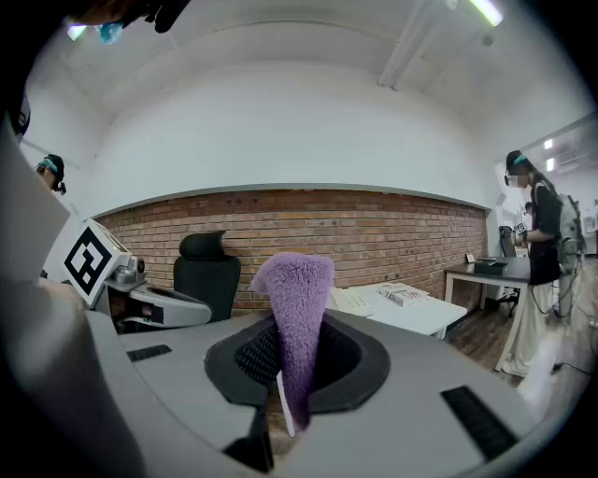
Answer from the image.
### I want to know how far the phone at pixel (360,302) is from the camera.
Around 0.566 m.

### How far apart, point to point, are the cloth at pixel (297,309) and the surface at (206,280)?
Around 0.820 m.

### the surface at (299,117) vs the cloth at pixel (297,309), which is further away
The surface at (299,117).

### Find the distance between the surface at (297,311) and the camera.
Around 0.074 m.

### What's the z-distance of the surface at (281,330) from the camera?
Around 0.073 m.

